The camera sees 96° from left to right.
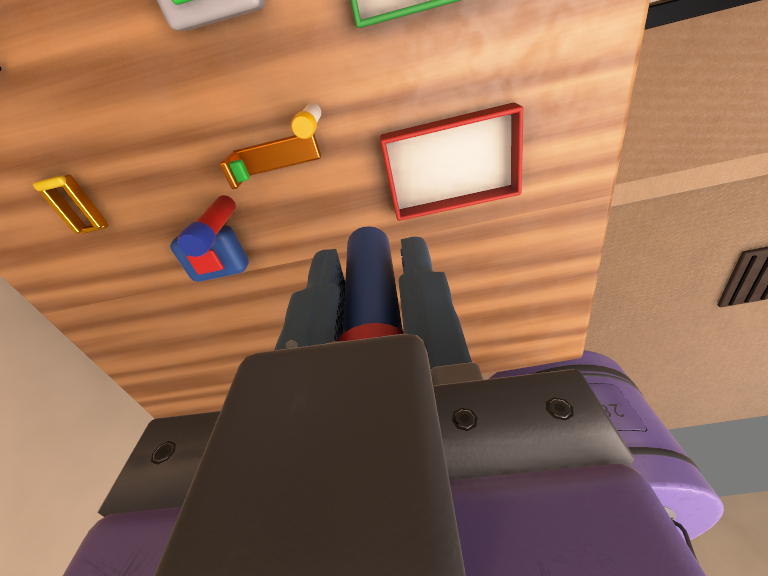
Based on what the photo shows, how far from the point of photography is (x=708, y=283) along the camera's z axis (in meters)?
1.720

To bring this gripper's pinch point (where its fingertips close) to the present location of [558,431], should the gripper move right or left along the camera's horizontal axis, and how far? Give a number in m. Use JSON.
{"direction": "right", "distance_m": 0.036}

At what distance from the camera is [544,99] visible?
13.67 inches

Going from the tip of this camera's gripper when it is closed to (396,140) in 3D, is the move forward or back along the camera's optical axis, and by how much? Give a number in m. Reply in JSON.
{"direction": "forward", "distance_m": 0.183}

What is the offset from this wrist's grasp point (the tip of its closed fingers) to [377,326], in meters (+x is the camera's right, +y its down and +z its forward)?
(0.003, 0.021, -0.048)

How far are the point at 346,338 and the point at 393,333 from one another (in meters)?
0.015

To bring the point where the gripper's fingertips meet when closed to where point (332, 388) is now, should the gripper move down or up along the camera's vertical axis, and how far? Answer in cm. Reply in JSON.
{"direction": "down", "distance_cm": 2.3}

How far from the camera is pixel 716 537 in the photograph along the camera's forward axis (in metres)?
3.053

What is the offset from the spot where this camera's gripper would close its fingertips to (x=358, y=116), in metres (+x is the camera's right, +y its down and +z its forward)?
(-0.021, -0.165, 0.192)

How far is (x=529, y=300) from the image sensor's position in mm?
503

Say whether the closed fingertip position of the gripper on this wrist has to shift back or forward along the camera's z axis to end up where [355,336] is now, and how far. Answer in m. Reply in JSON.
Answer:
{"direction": "back", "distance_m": 0.050}

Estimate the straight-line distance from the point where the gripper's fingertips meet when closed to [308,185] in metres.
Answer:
0.268

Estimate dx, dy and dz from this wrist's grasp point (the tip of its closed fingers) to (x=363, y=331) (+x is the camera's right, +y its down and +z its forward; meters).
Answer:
(-0.002, 0.022, -0.050)

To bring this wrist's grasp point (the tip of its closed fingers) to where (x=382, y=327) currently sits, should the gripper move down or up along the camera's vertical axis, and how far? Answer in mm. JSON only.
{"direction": "down", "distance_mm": 21}

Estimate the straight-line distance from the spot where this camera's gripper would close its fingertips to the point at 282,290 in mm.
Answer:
346

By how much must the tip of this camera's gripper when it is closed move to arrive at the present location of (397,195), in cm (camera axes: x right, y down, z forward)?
(2.0, -9.8, 23.9)

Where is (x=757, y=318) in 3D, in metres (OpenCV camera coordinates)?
(2.032, 0.166, 1.878)

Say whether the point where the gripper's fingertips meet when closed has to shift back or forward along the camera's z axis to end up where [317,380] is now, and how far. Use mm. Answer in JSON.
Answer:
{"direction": "back", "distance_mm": 107}
